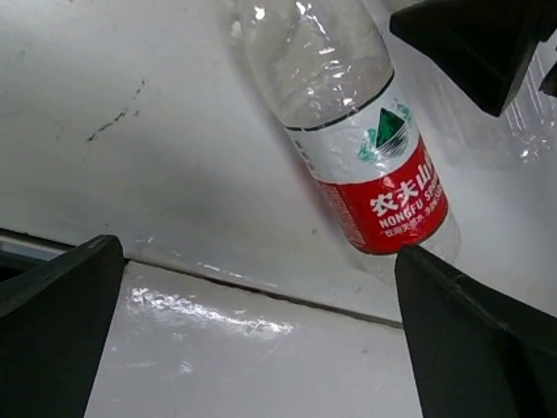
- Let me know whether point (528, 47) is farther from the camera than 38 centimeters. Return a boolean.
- false
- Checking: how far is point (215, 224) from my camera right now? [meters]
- 0.289 meters
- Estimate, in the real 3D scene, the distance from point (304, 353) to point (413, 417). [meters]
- 0.139 meters
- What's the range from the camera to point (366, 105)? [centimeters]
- 23.8 centimeters
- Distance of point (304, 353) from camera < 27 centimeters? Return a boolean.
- false
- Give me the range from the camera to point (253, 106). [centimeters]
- 27.7 centimeters
